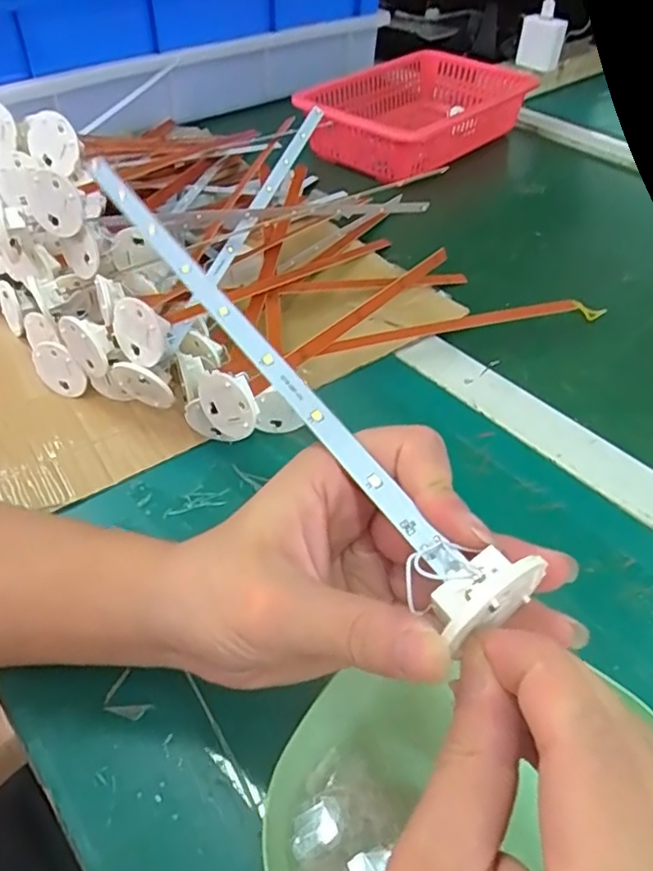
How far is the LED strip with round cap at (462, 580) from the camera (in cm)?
23.2
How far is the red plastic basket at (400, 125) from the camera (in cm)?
67.6
